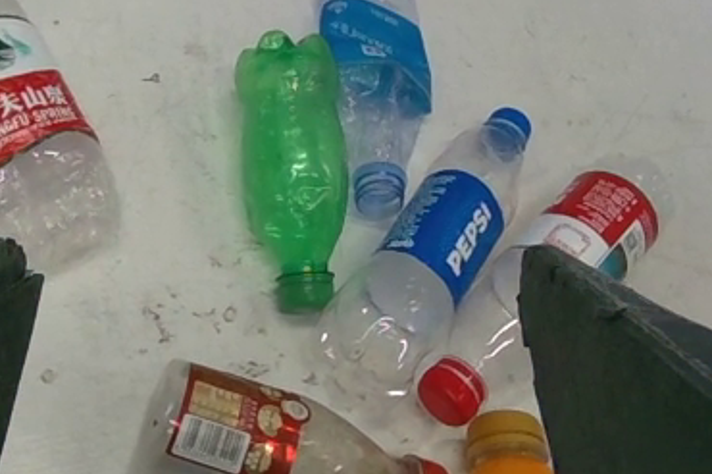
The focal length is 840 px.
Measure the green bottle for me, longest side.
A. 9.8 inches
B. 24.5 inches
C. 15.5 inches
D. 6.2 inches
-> D.
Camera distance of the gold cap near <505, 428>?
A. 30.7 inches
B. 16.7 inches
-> B.
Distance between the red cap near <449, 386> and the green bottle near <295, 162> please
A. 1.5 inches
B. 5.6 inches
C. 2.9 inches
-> B.
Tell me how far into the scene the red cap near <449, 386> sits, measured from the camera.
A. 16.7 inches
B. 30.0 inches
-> A.
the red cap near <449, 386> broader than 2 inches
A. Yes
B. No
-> B.
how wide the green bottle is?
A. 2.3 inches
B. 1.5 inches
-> A.
